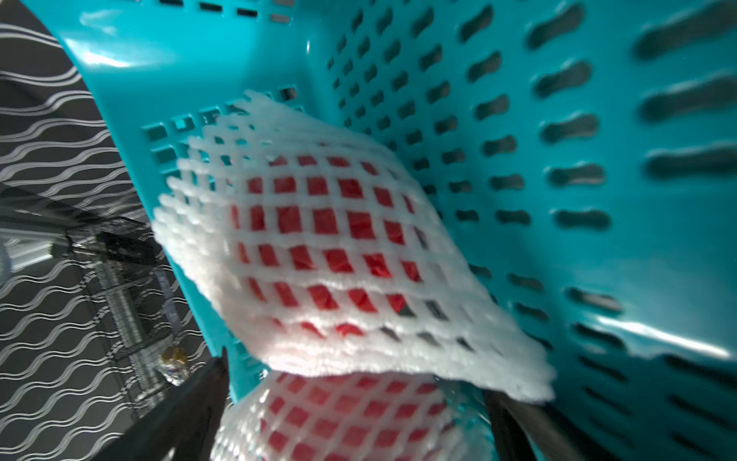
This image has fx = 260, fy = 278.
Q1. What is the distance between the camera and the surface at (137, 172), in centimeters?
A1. 13 cm

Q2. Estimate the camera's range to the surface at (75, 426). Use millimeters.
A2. 545 mm

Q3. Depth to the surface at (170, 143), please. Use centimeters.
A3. 13 cm

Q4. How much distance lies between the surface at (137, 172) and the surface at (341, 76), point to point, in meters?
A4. 0.11 m

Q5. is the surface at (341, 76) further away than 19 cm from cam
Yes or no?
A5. no

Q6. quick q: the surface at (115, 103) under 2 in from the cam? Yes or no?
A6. no

